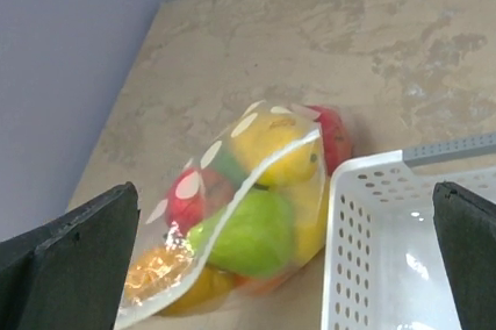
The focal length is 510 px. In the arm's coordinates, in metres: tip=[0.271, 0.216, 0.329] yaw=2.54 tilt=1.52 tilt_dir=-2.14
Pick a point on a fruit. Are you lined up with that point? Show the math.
Fruit: pixel (252, 243)
Where the gripper would land if lowered vertically: below the image
Offset right in the image: about -0.160 m
Offset up in the image: about 0.107 m
Image right, in the arm's axes = (cos(yaw), sin(yaw)) = (cos(2.54), sin(2.54)) = (-0.824, 0.566)
Image up, in the arm's axes = (-sin(yaw), cos(yaw)) = (-0.566, -0.824)
Move = offset right * image right + offset up * image up = -0.160 * (-0.824, 0.566) + 0.107 * (-0.566, -0.824) = (0.071, -0.179) m
New position = tip + move = (0.271, 0.216) + (0.071, -0.179) = (0.342, 0.037) m
Distance to move = sqrt(0.071^2 + (-0.179)^2) = 0.193 m
Lined up (within 0.02 m)? 0.193 >= 0.02, so no
